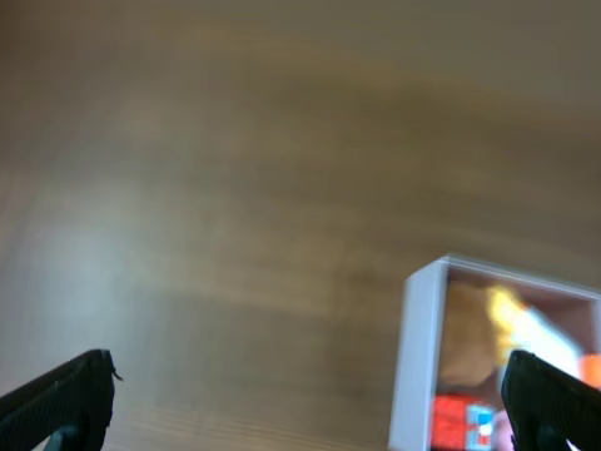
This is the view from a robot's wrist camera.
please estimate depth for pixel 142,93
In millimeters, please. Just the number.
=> 538
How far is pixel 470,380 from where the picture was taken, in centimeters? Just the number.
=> 39.9
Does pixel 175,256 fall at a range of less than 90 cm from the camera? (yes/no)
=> yes
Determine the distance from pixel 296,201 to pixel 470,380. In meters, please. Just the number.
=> 0.279
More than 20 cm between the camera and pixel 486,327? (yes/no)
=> yes
